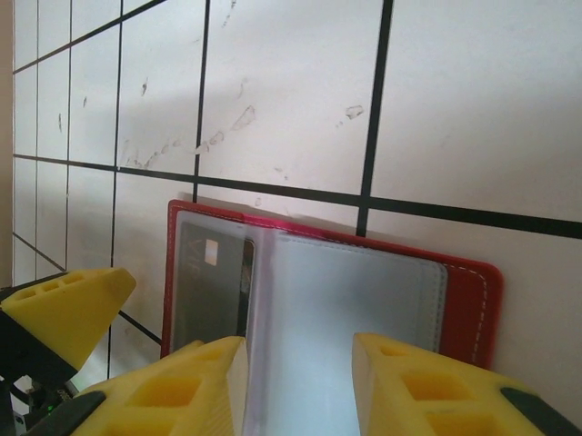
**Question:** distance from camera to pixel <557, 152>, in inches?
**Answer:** 3

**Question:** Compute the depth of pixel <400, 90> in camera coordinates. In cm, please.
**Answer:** 11

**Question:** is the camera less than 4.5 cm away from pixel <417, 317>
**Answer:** No

